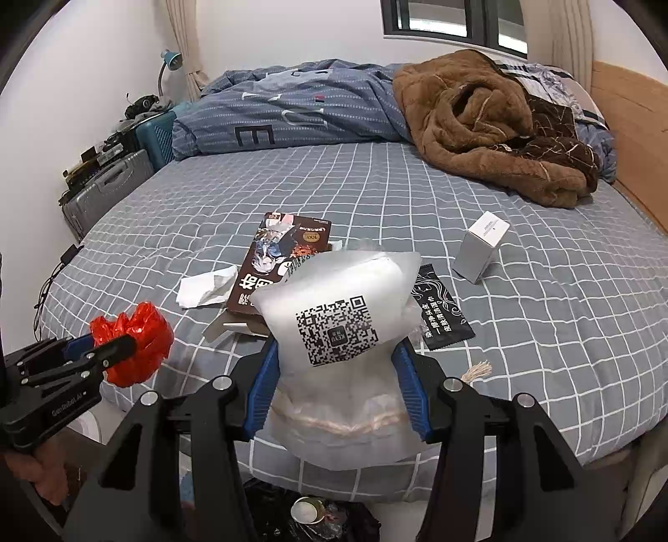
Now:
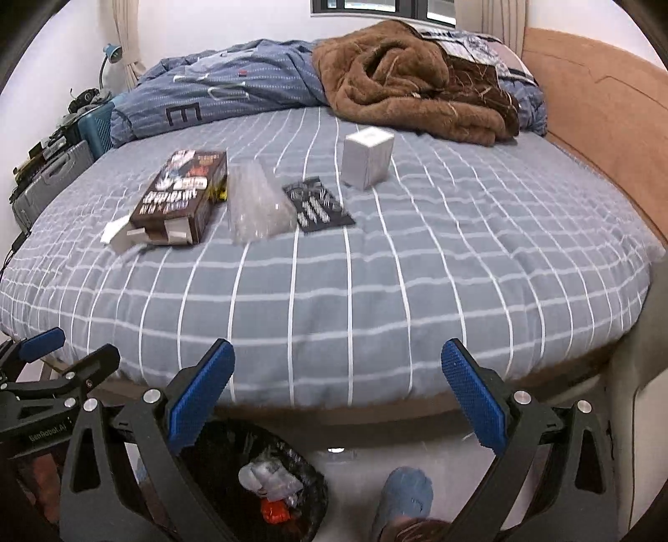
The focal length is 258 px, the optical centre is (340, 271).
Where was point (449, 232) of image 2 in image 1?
[549, 344]
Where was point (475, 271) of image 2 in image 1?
[565, 387]
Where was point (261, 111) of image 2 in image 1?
[340, 142]
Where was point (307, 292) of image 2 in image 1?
hidden
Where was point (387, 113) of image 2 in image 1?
[480, 168]
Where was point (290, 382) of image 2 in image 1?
[407, 491]
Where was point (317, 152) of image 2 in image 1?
[419, 220]
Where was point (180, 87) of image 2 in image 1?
[250, 106]
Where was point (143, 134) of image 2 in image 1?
[208, 151]
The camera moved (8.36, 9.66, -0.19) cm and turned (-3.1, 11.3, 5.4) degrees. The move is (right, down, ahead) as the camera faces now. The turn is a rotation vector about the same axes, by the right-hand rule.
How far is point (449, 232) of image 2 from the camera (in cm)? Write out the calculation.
Match in image 1: (549, 344)
Lens distortion: too large to triangulate
Estimated depth ≈ 27.5 cm
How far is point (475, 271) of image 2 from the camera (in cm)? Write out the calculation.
Match in image 1: (565, 387)
Lens distortion: too large to triangulate
Estimated depth ≈ 23.2 cm
